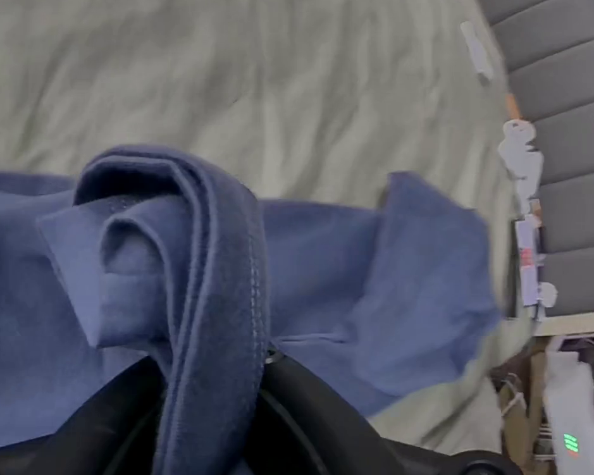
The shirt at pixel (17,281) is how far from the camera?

10.0 cm

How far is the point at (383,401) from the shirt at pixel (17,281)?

23.5 cm

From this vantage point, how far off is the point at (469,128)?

47.6 cm

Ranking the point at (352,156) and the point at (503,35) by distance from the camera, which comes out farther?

the point at (503,35)

